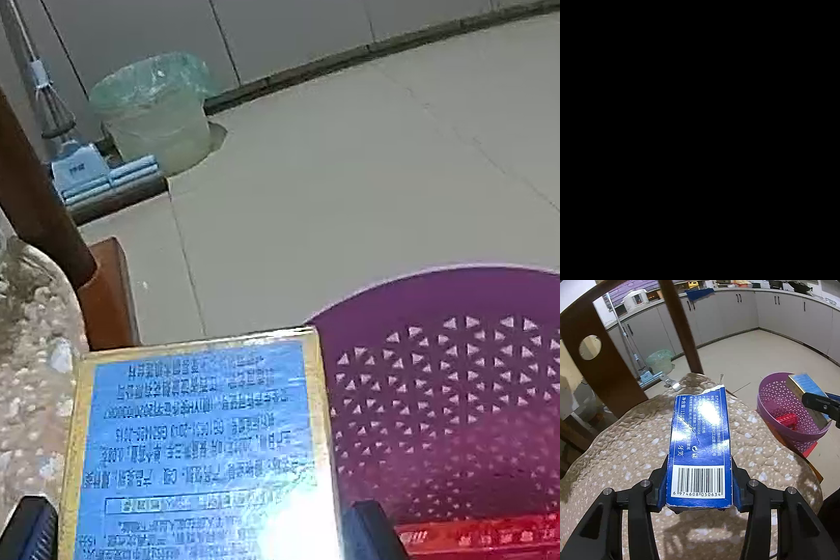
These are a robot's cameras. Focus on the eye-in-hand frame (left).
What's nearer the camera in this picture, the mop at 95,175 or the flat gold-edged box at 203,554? Looks like the flat gold-edged box.
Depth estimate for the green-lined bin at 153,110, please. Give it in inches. It's 50.4 in away.
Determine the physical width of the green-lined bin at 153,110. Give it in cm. I'd estimate 23.3 cm.
